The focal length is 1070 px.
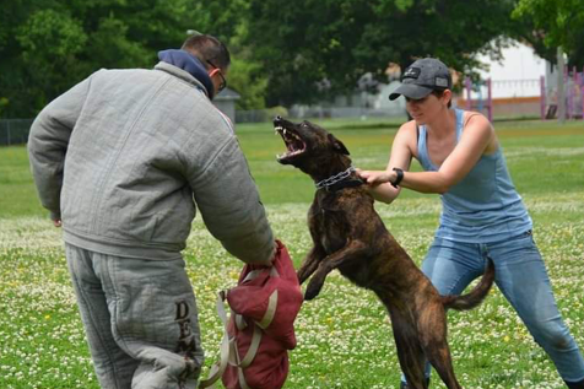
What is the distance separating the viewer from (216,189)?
5542 millimetres

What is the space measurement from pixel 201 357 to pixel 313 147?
4.38 ft

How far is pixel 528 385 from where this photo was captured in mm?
7827

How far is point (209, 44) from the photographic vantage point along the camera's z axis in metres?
6.03

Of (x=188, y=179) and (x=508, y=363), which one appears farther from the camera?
(x=508, y=363)

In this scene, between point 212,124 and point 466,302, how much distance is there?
6.52ft

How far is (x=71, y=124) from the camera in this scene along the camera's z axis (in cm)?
568

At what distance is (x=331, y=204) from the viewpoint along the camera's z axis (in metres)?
6.20

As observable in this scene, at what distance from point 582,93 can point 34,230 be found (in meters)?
63.9

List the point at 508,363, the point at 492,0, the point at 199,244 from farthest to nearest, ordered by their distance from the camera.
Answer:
the point at 492,0
the point at 199,244
the point at 508,363

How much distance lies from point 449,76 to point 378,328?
14.1ft

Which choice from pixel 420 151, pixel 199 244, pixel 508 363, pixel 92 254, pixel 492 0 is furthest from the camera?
pixel 492 0

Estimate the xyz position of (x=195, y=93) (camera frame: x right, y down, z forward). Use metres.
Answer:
(-0.51, -0.53, 5.64)

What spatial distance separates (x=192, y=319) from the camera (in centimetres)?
574

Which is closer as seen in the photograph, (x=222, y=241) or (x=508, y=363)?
(x=222, y=241)

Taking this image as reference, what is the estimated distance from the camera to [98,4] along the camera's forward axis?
7200cm

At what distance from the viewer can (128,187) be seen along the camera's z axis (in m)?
5.43

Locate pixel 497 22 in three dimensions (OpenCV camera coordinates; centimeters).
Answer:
(1515, -1266, 7967)

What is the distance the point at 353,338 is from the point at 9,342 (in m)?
3.16

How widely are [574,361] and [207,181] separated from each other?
2.69 meters

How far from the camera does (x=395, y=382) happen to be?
26.7ft

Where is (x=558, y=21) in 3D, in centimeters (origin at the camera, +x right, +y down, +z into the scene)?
(688, -445, 2789)

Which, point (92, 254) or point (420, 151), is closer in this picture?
point (92, 254)
